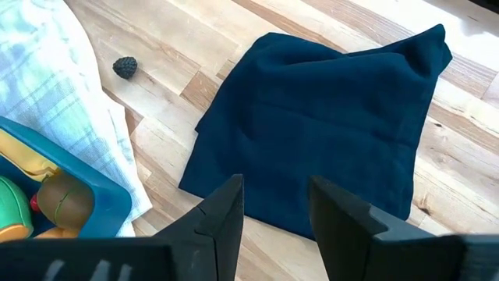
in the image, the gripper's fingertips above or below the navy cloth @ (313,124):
below
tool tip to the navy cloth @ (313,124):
165 millimetres
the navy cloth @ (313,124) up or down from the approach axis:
down
